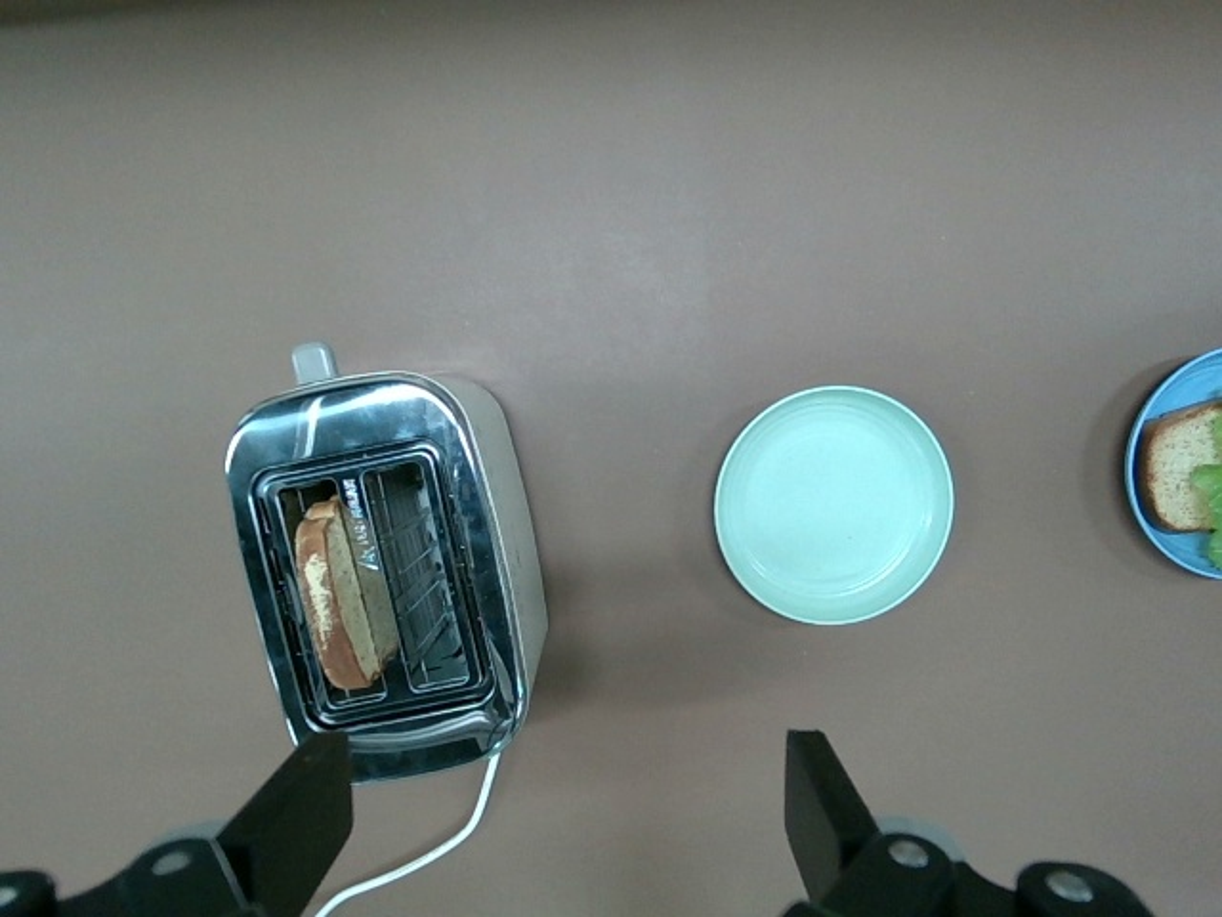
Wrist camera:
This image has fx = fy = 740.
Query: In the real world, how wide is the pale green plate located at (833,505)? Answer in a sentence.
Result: The estimated width of the pale green plate located at (833,505) is 7.7 inches.
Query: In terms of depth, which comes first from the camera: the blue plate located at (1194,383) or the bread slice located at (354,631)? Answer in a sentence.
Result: Looking at the blue plate located at (1194,383) and the bread slice located at (354,631), what sits nearer the lens is the bread slice.
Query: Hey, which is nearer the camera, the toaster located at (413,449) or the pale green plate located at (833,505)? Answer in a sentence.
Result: Looking at the toaster located at (413,449) and the pale green plate located at (833,505), the camera sits closer to the toaster.
